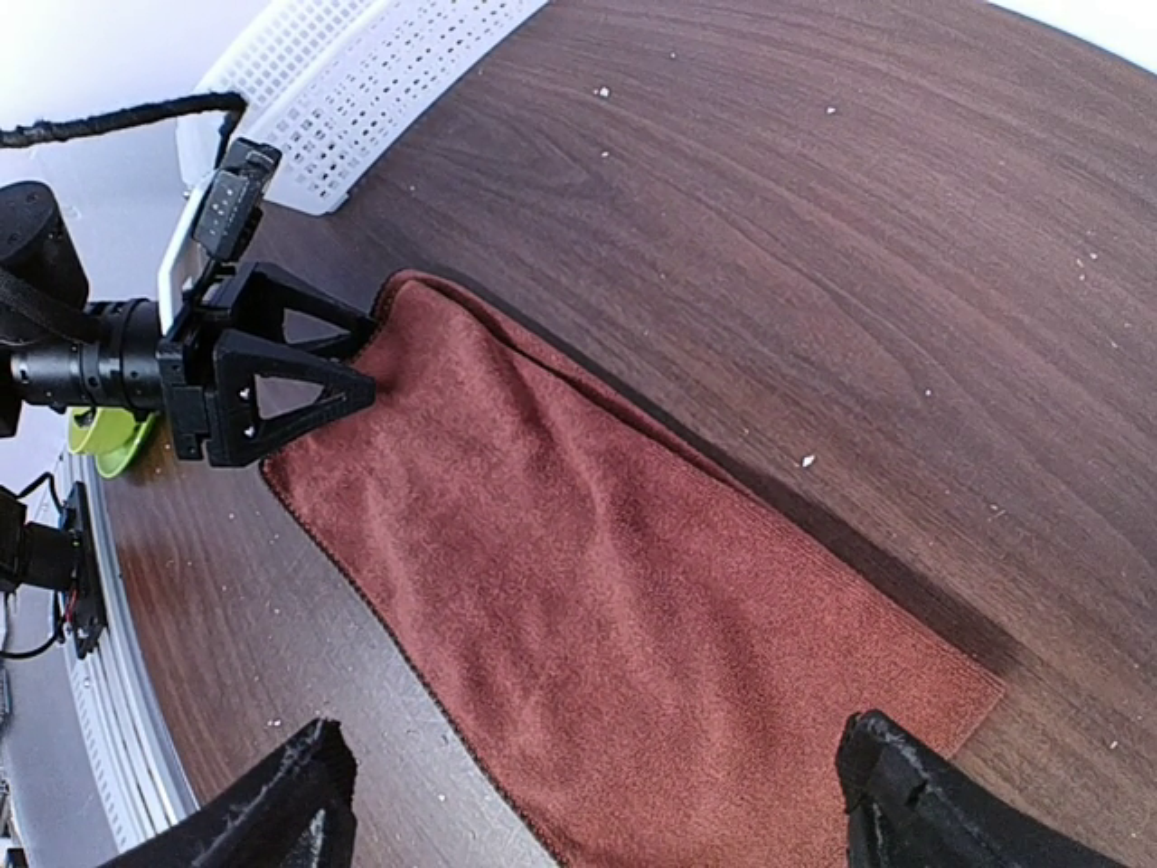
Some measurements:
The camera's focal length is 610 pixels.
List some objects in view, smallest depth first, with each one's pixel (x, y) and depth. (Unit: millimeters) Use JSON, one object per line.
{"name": "white plastic basket", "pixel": [328, 84], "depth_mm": 320}
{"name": "green bowl", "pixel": [111, 465], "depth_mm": 452}

